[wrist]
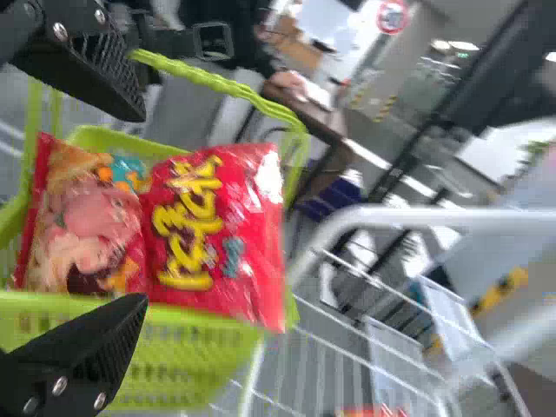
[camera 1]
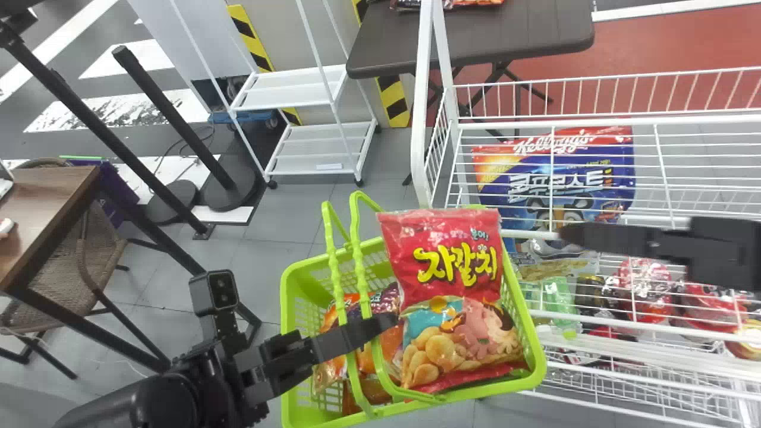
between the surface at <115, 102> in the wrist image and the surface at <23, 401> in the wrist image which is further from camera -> the surface at <115, 102> in the wrist image
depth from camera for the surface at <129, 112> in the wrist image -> 0.155 metres
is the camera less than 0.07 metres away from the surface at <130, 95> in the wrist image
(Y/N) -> N
